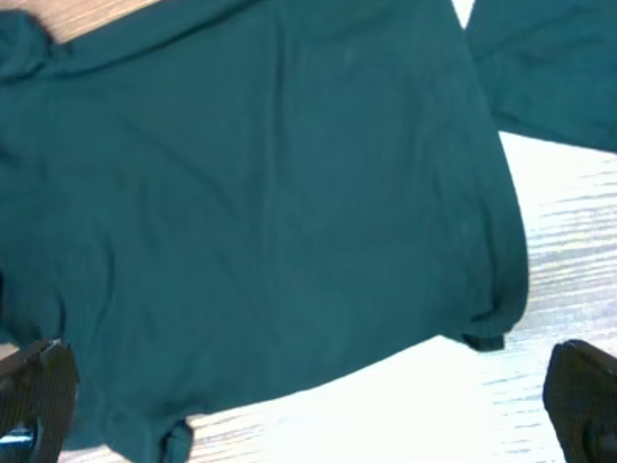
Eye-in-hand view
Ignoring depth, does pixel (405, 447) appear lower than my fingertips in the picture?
yes
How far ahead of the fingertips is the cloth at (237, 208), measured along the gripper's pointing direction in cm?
roughly 35.7 cm
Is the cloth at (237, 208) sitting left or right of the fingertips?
left
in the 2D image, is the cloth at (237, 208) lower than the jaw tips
no
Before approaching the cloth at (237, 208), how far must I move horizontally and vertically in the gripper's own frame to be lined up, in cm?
left by 7.2 cm and down by 15.4 cm
